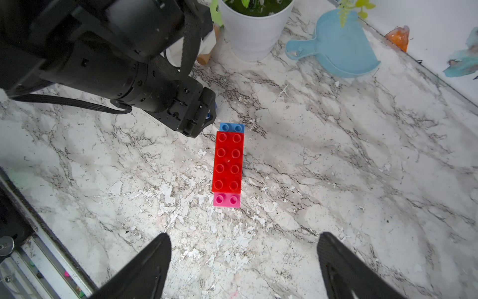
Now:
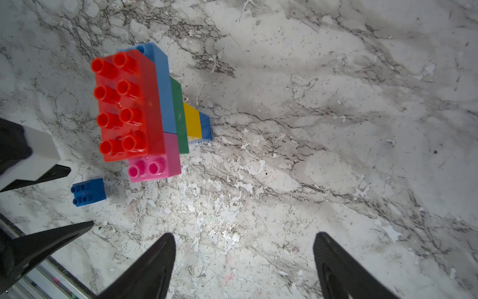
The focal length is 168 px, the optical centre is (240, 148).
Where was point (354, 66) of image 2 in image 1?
[344, 152]
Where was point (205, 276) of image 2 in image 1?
[213, 290]
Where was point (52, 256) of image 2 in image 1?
[69, 250]
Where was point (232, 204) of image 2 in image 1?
[247, 232]
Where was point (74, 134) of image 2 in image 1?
[126, 147]
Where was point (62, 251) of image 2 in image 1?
[81, 247]
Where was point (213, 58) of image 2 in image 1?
[253, 121]
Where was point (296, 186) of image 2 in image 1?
[297, 226]
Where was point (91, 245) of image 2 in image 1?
[113, 246]
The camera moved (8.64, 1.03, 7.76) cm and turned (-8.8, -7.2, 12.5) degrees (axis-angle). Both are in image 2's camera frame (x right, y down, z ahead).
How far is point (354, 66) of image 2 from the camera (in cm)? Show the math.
In image 1: (344, 152)
Lens distortion: small, but non-square pixels can throw off triangulation
Depth by eye ≈ 21.2 cm
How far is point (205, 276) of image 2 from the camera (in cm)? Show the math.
In image 1: (213, 290)
Lens distortion: small, but non-square pixels can throw off triangulation
Depth by eye ≈ 23.5 cm
